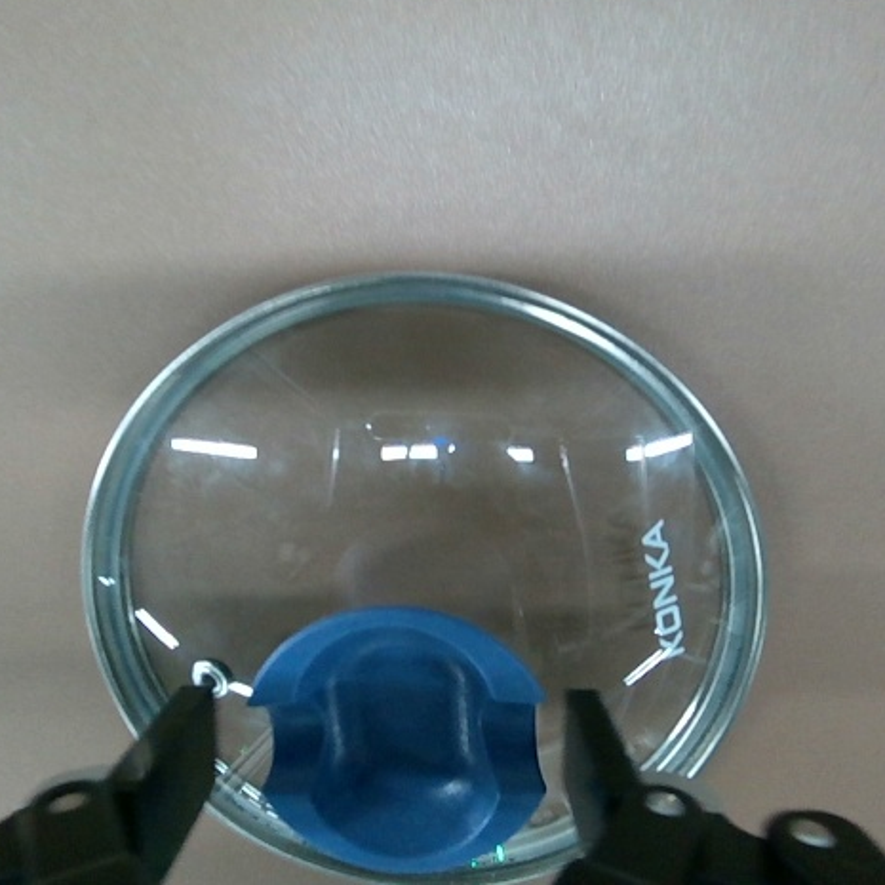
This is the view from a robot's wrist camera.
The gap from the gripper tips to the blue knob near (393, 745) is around 0.016 meters.
